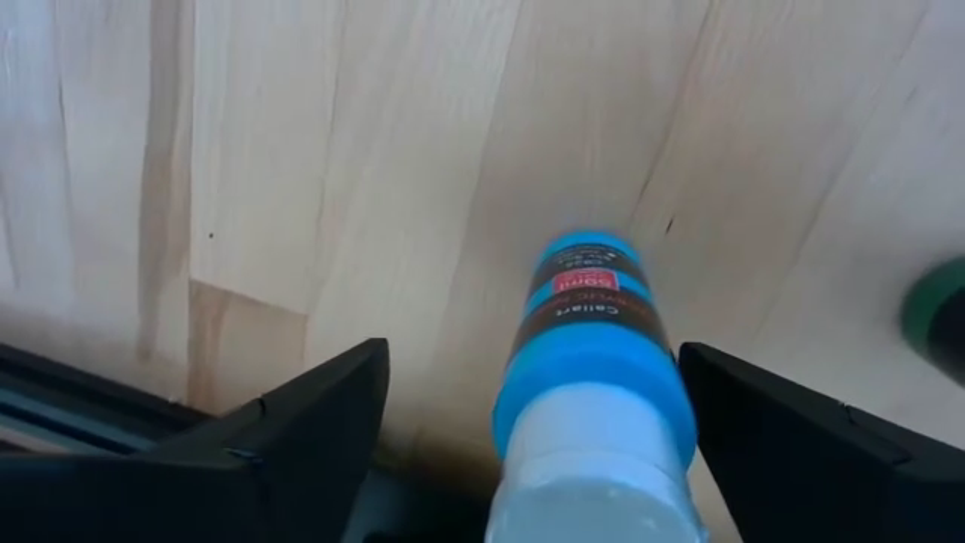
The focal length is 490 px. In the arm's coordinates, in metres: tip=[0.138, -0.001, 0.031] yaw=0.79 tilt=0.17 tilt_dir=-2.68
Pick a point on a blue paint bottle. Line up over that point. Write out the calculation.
Blue paint bottle: at (593, 362)
Where the gripper would land: (532, 361)
Offset right in the image ≈ 0.011 m
Offset up in the image ≈ 0.016 m
Image right, in the arm's axes = (cos(yaw), sin(yaw)) = (cos(0.79), sin(0.79)) = (0.704, 0.710)
Image up, in the arm's axes = (-sin(yaw), cos(yaw)) = (-0.710, 0.704)
Move = offset right × image right + offset up × image up = 0.011 × (0.704, 0.710) + 0.016 × (-0.710, 0.704) = (-0.004, 0.019) m
New position = tip + move = (0.138, -0.001) + (-0.004, 0.019) = (0.134, 0.018) m
Length of the move = √((-0.004)² + 0.019²) = 0.019 m
Lined up before the move (within 0.02 m)? 0.019 < 0.02, so yes
